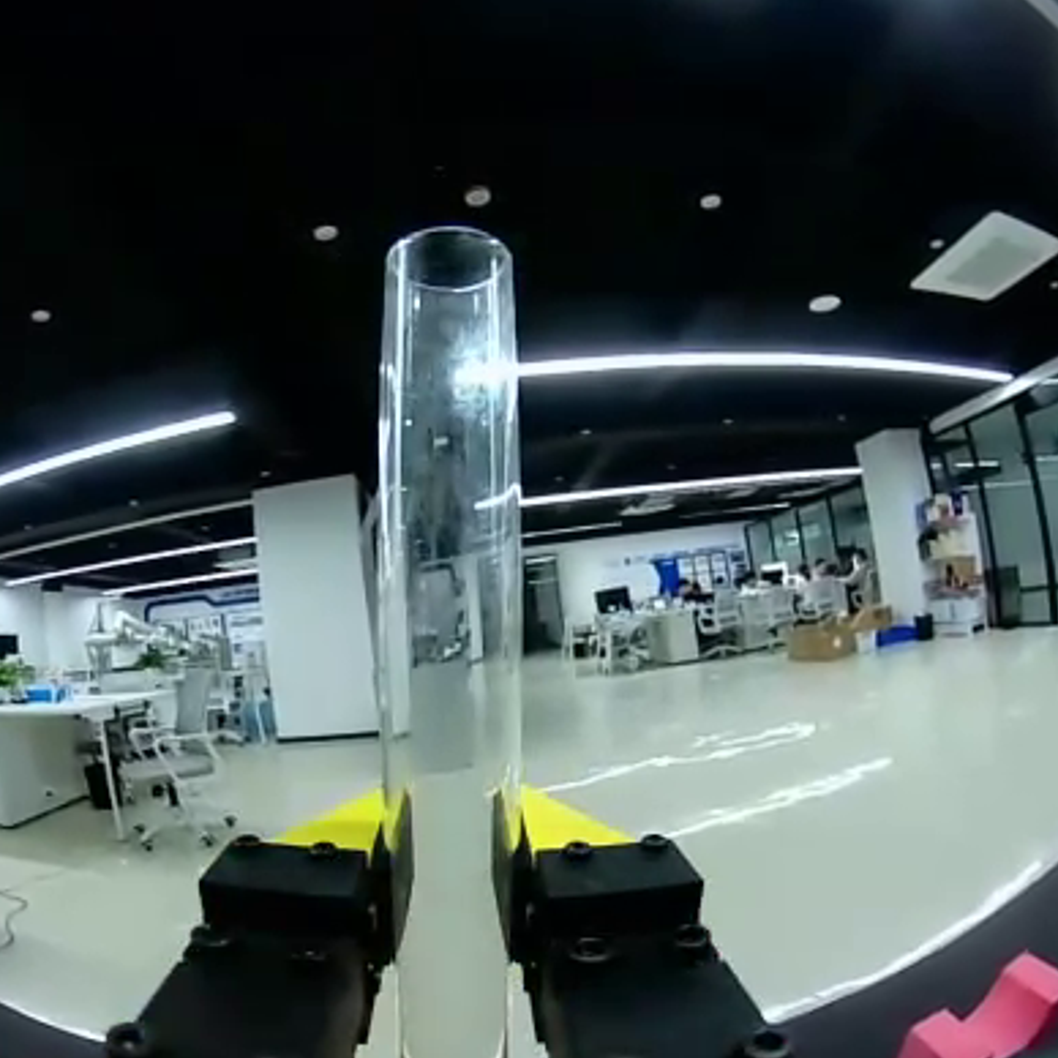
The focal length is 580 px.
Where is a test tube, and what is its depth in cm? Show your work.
Position in the image: (445, 418)
Edges: (383, 722), (519, 722)
Apparent size = 519 - 383 = 136 px
True size ≈ 2.2 cm
Distance = focal length · true size / apparent size = 580 · 2.2 / 136 = 9.4 cm
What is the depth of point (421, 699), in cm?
8.7
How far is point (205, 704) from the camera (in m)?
2.80
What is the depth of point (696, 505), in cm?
585.3
